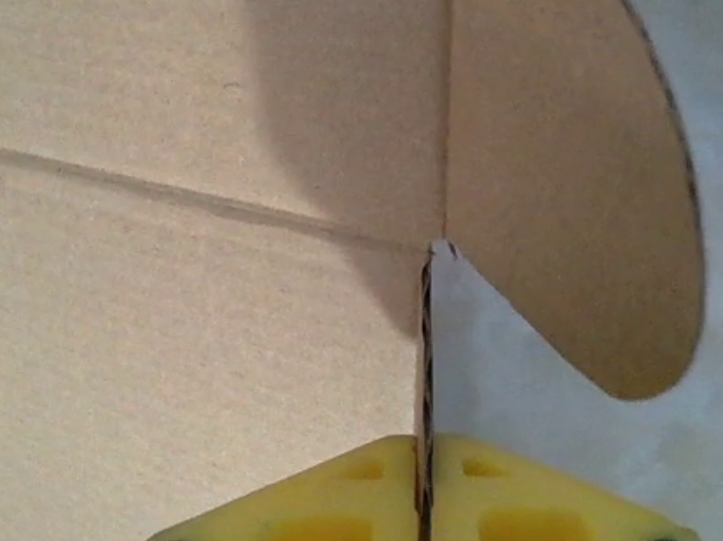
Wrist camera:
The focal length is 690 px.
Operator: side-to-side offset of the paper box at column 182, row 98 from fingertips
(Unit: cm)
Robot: Left by 3.5 cm
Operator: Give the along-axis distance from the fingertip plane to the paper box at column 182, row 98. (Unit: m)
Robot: 0.030 m
